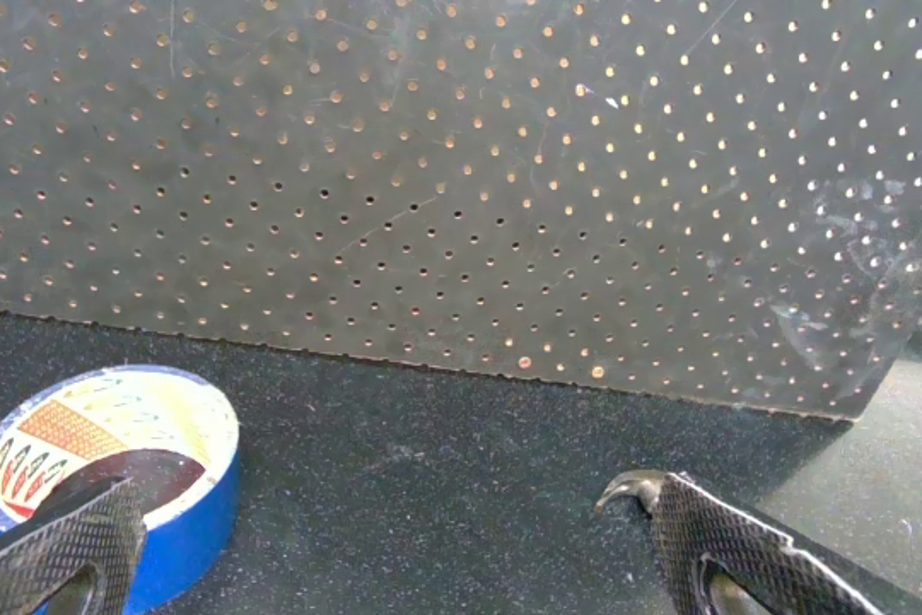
Is the left half of the image free of the part of the pegboard located at column 605, row 193?
A. yes B. no
Answer: A
Someone directly in front of the camera, looking back at it, wants to face the pegboard located at column 605, row 193. Should they turn right or left?
A. left B. right
Answer: A
To hide the tape roll located at column 135, row 421, which half of the photo should you cover, the left or right?
A. left B. right
Answer: A
